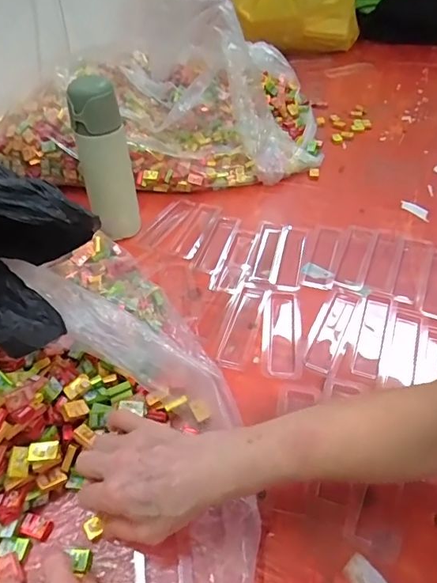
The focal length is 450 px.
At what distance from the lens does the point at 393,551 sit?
39.1cm

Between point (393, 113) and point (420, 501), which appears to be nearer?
point (420, 501)

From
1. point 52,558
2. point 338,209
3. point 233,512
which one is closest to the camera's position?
point 52,558

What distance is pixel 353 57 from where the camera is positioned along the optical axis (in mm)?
1180

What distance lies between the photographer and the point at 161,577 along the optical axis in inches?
15.36

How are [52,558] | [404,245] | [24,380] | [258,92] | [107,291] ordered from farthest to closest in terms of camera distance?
[258,92] > [404,245] > [107,291] > [24,380] > [52,558]

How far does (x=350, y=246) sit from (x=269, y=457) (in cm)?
39.6

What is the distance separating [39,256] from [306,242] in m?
0.386

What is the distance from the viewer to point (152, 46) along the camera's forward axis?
963mm

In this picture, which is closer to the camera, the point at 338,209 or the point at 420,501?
the point at 420,501

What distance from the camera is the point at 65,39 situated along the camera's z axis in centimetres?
102.0

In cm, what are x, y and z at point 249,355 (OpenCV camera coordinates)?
(3.7, 7.6, 53.8)

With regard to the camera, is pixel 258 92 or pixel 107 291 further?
pixel 258 92

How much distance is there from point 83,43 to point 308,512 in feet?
3.542

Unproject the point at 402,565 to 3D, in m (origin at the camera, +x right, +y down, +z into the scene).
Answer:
(0.154, 0.228, 0.383)

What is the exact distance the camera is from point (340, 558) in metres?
0.390

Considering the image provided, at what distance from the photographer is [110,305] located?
19.68 inches

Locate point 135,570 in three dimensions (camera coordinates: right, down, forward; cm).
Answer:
(-7.0, 23.5, 39.3)

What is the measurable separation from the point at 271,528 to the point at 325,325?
24.5cm

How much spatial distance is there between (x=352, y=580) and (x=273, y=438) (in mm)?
133

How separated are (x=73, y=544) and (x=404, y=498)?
0.993 feet

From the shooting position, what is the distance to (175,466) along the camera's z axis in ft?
1.226

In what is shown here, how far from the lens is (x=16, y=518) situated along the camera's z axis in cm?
41.5
